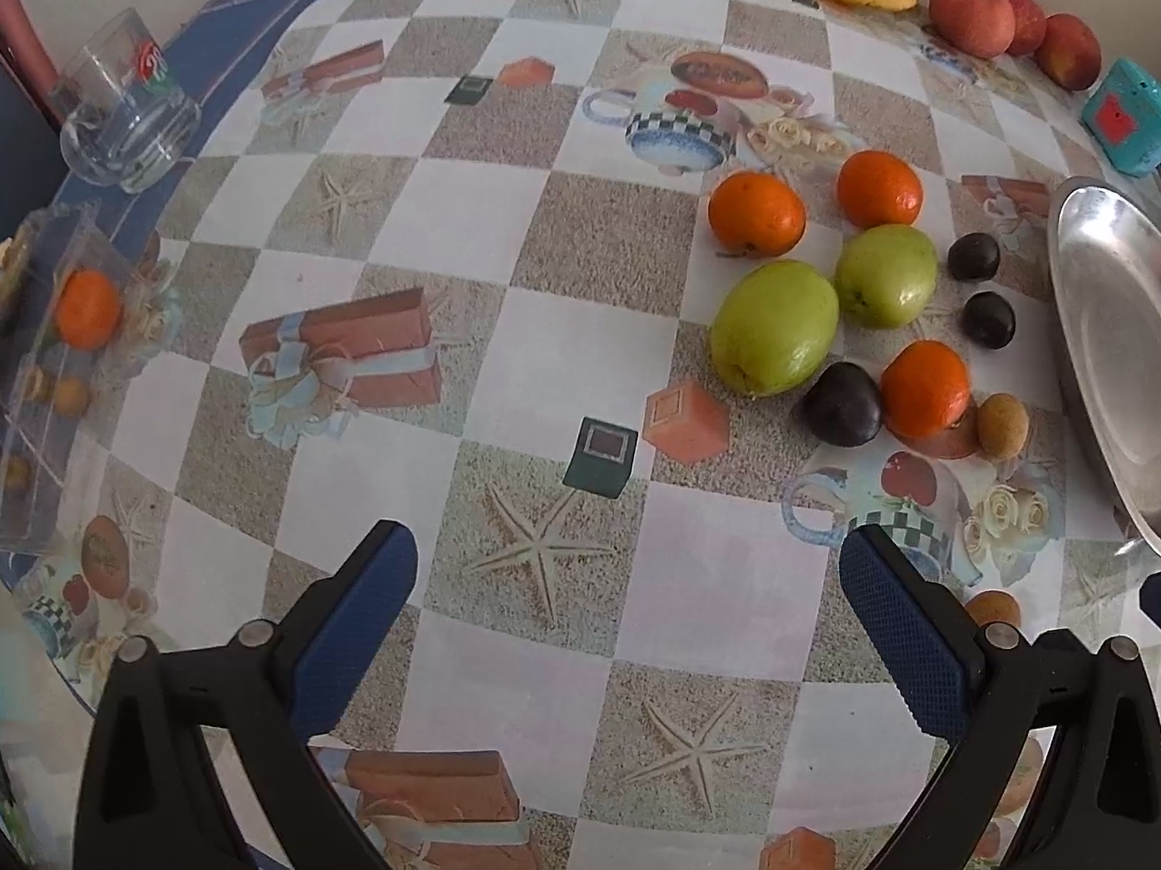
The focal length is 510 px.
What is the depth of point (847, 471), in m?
0.17
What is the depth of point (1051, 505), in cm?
16.7
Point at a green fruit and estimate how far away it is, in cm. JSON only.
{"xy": [774, 327], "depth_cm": 15.3}
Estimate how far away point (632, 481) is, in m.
0.17
